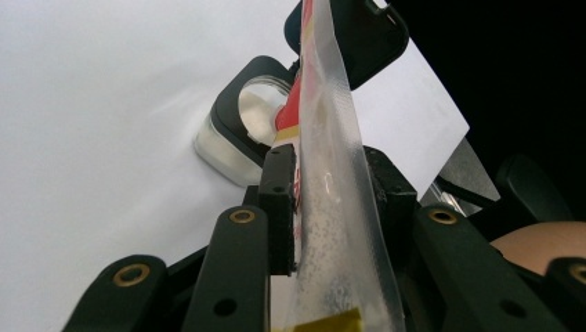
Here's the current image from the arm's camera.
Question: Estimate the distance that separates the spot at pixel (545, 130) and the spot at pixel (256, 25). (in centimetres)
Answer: roughly 89.9 centimeters

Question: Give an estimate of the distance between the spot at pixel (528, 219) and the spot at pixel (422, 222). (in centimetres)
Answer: roughly 41.0 centimeters

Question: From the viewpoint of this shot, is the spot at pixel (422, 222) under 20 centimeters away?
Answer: yes

